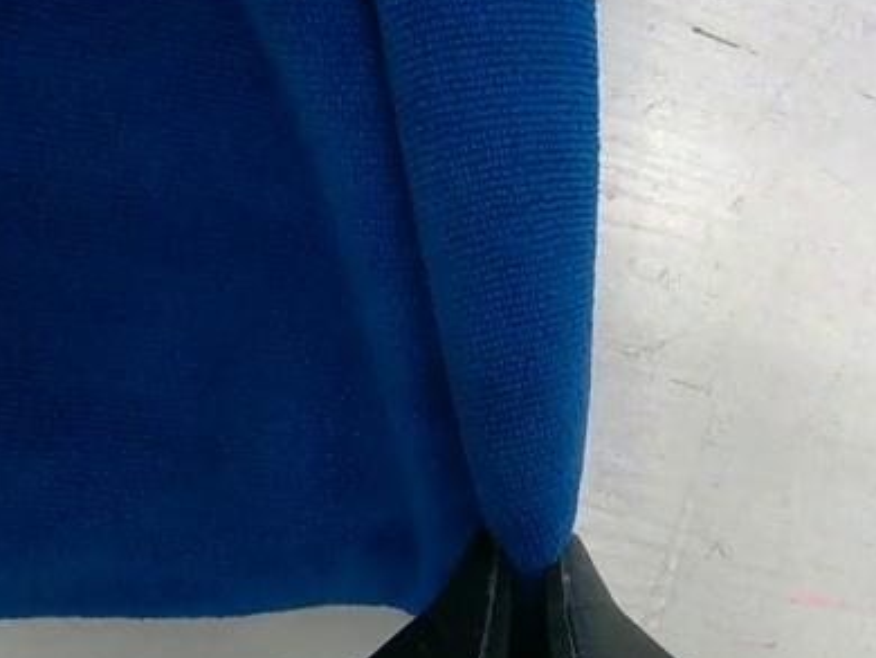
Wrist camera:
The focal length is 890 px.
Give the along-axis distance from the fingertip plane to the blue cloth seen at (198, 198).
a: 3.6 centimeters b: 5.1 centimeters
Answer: a
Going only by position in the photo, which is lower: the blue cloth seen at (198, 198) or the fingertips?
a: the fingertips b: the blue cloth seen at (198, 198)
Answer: a
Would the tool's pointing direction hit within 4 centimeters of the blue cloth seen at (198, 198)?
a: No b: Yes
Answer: a
